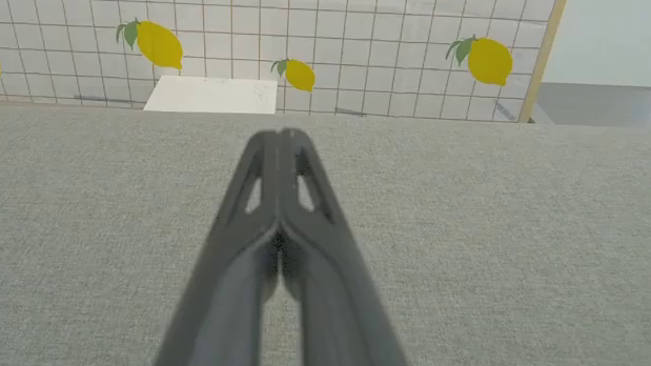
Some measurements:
I'd like to know which is nearer the camera: the spot at (556, 262) or the spot at (211, 31).
1: the spot at (211, 31)
2: the spot at (556, 262)
Answer: 2
I'd like to know which is nearer the camera: the spot at (421, 219) or the spot at (191, 81).
1: the spot at (421, 219)
2: the spot at (191, 81)
Answer: 1
distance from camera to the spot at (101, 88)?
1: 8331 millimeters
2: 945 millimeters
3: 4032 millimeters
4: 1952 millimeters
Answer: 2
Less than 400 millimeters between the lens and the spot at (40, 73)?
1: No
2: Yes
Answer: 1
